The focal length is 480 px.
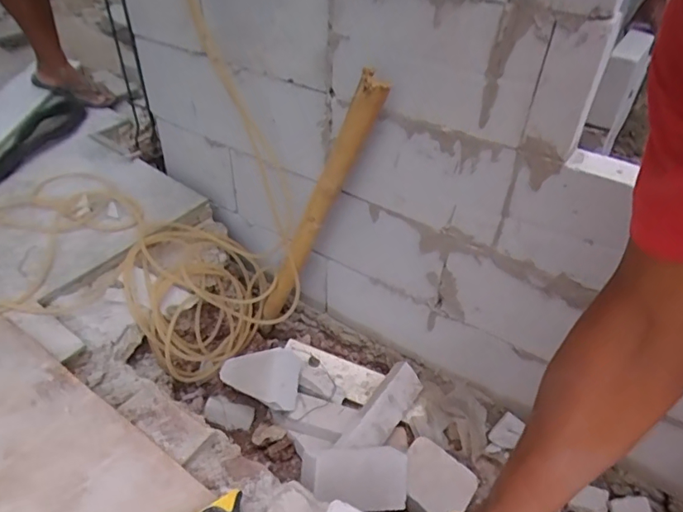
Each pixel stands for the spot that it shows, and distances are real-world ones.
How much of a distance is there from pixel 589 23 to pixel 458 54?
0.176 metres

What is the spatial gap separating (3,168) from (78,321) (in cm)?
42.1

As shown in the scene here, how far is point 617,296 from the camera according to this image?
384 mm

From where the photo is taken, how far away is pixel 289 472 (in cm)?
100.7

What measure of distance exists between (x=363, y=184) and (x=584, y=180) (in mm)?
394

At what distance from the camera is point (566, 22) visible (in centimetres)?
63.1

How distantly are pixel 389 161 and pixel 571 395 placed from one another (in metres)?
0.583

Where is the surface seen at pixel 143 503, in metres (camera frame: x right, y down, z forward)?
(-0.279, 0.348, 0.682)

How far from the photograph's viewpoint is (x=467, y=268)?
3.050ft

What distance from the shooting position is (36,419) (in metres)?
0.729

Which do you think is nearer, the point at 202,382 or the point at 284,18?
the point at 284,18

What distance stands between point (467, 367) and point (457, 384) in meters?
0.055

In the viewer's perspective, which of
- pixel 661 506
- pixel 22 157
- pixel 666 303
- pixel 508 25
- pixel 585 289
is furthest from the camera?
pixel 22 157

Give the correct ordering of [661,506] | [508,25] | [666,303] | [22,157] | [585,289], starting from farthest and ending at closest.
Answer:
[22,157], [661,506], [585,289], [508,25], [666,303]

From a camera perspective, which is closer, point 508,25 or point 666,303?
point 666,303

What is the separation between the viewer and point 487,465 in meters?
1.042

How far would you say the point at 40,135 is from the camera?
1.247 metres

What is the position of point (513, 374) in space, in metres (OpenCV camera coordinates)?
(0.360, 0.248, 1.013)

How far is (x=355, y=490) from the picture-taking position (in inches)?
34.54

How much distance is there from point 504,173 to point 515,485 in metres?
0.497

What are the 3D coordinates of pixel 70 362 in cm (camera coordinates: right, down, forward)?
(-47.2, 18.5, 84.5)

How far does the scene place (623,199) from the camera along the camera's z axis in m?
0.708
